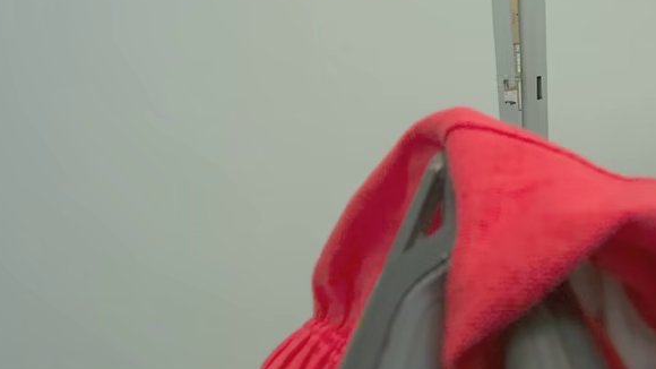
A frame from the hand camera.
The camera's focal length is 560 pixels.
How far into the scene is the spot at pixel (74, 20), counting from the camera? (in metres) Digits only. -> 0.633
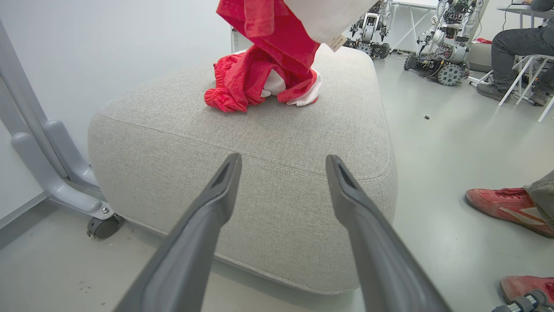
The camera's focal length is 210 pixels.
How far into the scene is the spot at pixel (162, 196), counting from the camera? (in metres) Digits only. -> 0.336
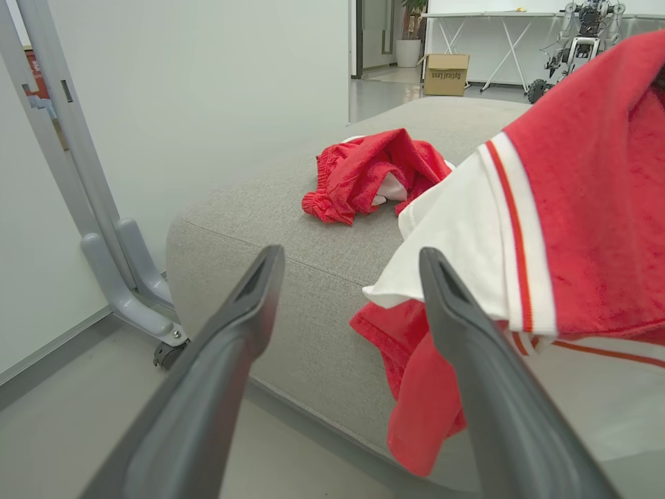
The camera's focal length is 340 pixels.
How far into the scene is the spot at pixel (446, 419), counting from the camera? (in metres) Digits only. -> 0.192
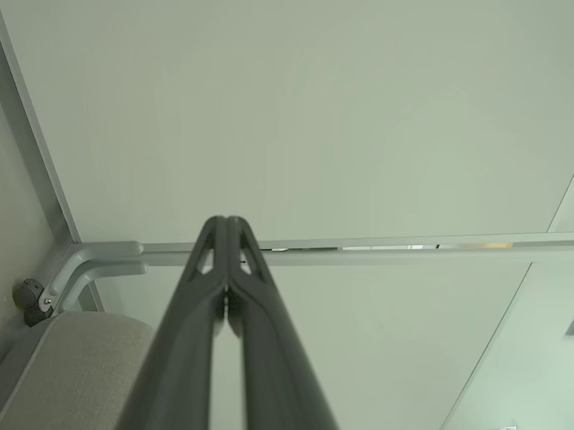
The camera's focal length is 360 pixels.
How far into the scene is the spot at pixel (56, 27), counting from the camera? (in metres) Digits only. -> 0.579
